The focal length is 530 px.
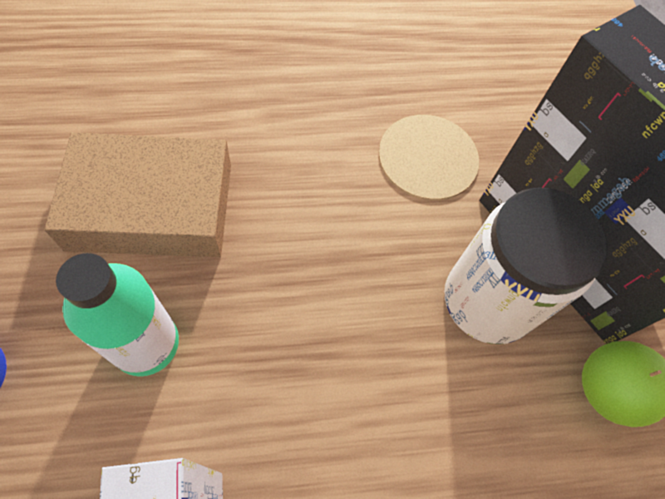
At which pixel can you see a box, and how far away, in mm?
(605,164), 366 mm

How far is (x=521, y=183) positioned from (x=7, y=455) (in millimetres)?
454

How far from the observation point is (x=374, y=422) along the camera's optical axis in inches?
16.57

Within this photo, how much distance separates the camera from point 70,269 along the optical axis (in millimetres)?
308

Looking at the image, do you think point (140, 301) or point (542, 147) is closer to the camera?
point (140, 301)

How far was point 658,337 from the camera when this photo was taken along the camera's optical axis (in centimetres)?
46.8

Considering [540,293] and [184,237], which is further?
[184,237]

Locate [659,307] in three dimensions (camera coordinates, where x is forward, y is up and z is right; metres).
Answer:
(0.389, -0.042, 0.239)

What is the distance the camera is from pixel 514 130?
55.6 cm

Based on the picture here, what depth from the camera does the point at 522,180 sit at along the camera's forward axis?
44.7 cm

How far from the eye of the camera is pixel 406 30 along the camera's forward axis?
23.92 inches

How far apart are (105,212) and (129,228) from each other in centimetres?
2.6

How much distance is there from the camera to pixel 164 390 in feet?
1.379

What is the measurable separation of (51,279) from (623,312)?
47.2cm

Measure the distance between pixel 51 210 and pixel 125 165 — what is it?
0.229 ft

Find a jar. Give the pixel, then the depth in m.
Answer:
(525, 265), 0.344 m

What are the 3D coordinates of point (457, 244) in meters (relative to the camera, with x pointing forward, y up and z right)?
(0.494, 0.004, 0.116)

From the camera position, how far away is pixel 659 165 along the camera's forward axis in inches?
13.04

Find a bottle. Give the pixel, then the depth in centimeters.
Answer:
[116,314], 32.6 centimeters
